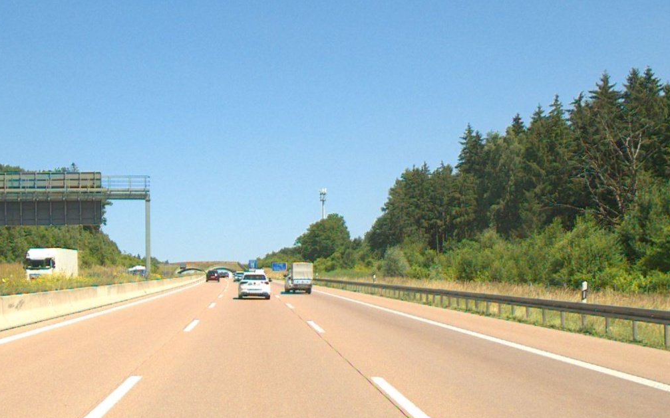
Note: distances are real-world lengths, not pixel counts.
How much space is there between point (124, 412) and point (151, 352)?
8.46 metres

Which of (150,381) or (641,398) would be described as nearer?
(641,398)

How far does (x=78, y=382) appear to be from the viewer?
1446 centimetres

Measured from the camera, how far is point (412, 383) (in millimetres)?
14796

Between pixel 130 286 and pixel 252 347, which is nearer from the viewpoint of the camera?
pixel 252 347

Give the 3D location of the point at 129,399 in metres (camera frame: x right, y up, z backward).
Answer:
(-2.45, -2.16, -12.63)

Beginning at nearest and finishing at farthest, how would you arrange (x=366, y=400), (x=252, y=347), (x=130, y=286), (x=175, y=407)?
(x=175, y=407) < (x=366, y=400) < (x=252, y=347) < (x=130, y=286)

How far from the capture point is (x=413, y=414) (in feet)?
38.2

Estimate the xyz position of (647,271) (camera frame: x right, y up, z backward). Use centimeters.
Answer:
(2145, -411, -7480)

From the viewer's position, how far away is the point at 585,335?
2665 cm

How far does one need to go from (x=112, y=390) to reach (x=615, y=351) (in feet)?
37.3

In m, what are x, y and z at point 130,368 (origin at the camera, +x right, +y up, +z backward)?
(-3.19, -2.38, -16.56)

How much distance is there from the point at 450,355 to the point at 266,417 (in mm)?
8939

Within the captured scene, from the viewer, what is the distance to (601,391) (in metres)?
14.1

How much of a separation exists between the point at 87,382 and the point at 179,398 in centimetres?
226

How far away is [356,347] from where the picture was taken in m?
21.7

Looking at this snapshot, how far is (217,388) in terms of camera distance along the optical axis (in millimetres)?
13877

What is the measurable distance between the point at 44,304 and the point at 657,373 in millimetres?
21288

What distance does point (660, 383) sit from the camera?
49.7 ft

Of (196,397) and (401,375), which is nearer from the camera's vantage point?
(196,397)

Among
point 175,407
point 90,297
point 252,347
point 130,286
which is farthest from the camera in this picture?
point 130,286

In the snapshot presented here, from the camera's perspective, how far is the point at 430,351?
821 inches

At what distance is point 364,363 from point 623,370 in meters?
4.16
